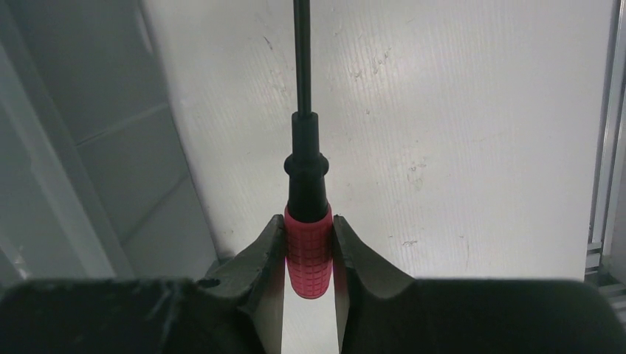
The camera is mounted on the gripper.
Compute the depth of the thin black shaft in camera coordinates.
about 101 mm
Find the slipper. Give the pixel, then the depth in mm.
no slipper in view
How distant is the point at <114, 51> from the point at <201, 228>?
about 183 mm
